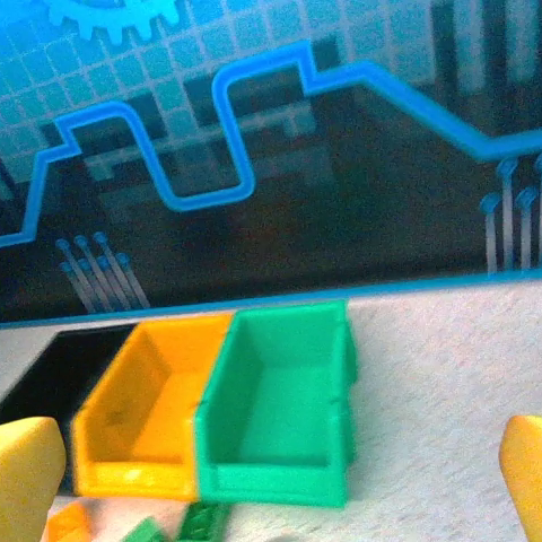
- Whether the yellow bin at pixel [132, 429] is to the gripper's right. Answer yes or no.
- No.
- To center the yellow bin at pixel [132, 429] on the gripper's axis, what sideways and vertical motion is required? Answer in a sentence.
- In gripper coordinates, pointing the fingers straight at the yellow bin at pixel [132, 429] calls for a shift of 0.147 metres to the left and 0.268 metres down.
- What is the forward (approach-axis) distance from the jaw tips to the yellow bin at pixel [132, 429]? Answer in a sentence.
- The axial distance from the jaws to the yellow bin at pixel [132, 429] is 0.265 metres.
